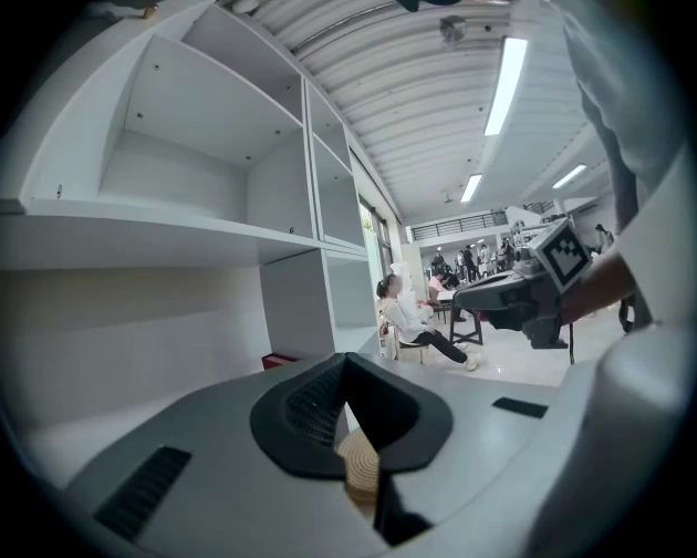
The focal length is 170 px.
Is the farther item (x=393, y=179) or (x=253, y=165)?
(x=393, y=179)

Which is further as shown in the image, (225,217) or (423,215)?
(423,215)

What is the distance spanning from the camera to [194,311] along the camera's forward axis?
34.4 centimetres

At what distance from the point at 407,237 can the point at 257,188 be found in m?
4.506

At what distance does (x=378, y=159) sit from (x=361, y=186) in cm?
51.9

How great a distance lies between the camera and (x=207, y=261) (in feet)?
0.901

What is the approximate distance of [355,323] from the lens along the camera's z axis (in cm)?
60.5

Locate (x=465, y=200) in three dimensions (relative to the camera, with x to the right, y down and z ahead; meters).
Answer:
(2.854, -1.900, 3.368)

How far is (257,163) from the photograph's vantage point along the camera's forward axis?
40.4 centimetres

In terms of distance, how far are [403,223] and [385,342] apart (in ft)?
11.754

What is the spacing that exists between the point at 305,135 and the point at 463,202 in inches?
184.56

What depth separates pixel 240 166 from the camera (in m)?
0.401

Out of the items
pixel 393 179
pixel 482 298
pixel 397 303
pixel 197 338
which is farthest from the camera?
pixel 393 179

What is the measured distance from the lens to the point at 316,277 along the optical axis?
342 millimetres

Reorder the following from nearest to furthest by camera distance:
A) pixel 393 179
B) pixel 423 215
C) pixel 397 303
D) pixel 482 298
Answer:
pixel 482 298
pixel 397 303
pixel 393 179
pixel 423 215

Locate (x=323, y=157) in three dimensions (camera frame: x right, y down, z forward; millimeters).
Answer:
(-79, -387, 458)

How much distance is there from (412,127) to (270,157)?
2291 millimetres

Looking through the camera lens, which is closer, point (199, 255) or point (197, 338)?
point (199, 255)

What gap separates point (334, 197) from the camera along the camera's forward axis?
0.624m

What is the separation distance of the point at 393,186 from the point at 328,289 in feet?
11.883

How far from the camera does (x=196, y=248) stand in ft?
0.628

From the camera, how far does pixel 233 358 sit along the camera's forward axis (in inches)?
16.65

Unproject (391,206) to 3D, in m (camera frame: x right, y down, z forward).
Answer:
(1.020, -1.734, 3.728)
